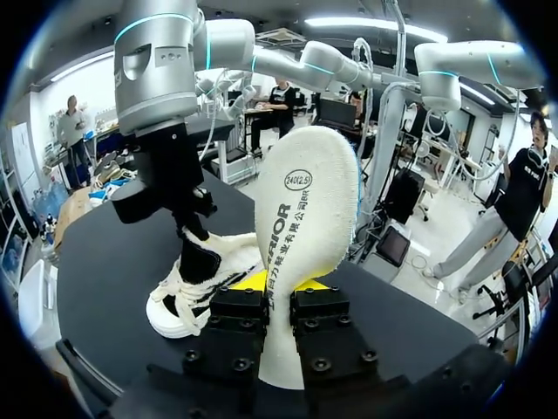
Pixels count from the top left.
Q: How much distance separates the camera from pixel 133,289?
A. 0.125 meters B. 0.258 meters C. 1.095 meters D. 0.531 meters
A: B. 0.258 meters
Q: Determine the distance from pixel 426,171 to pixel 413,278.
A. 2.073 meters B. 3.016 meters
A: B. 3.016 meters
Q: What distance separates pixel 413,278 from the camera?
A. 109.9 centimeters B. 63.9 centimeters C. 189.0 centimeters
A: A. 109.9 centimeters
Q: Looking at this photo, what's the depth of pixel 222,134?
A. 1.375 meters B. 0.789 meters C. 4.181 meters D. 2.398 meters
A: A. 1.375 meters
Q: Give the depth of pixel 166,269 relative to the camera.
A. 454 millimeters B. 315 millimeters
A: B. 315 millimeters
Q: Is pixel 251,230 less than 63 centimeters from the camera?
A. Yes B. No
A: A. Yes
